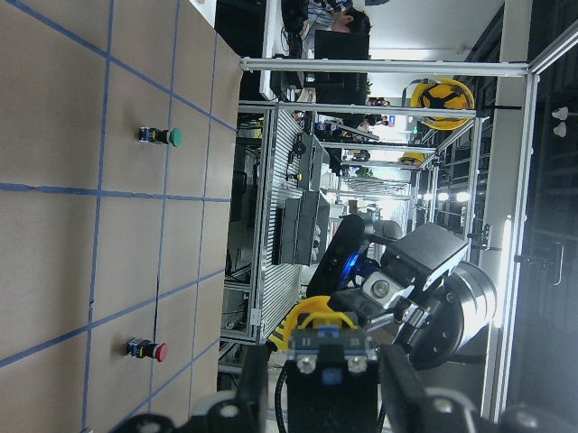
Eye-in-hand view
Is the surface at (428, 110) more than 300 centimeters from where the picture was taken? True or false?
false
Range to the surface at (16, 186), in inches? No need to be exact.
22 inches
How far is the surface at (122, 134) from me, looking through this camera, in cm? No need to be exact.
79 centimeters
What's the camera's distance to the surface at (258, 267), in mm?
2069 millimeters
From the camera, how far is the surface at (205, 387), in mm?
1362 millimeters
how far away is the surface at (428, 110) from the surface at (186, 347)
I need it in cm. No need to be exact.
145 centimeters
